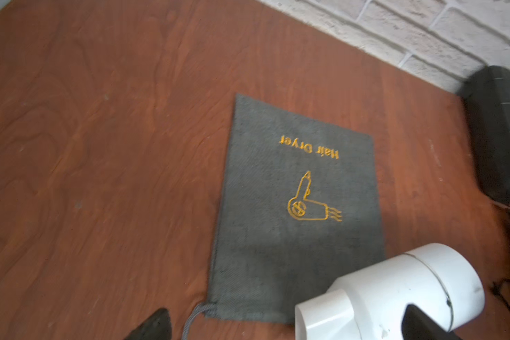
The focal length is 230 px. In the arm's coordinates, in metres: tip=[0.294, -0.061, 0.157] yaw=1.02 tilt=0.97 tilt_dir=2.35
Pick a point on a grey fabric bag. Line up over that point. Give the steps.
Grey fabric bag: at (299, 231)
Going straight down, the gripper lands at: (237, 309)
Error right in the picture ≈ 0.065 m
Error up in the picture ≈ 0.074 m
Picture right, in the arm's axes = (cos(yaw), sin(yaw)) = (cos(1.02), sin(1.02)) = (0.523, 0.852)
Picture up, in the arm's axes = (-sin(yaw), cos(yaw)) = (-0.852, 0.523)
Move = error right × picture right + error up × picture up = 0.065 × (0.523, 0.852) + 0.074 × (-0.852, 0.523) = (-0.029, 0.094) m
Target = tip + move = (0.294, -0.061) + (-0.029, 0.094) = (0.265, 0.033) m
Length of the move = √((-0.029)² + 0.094²) = 0.098 m
Lined up to begin with (within 0.02 m)? 0.098 ≥ 0.02, so no
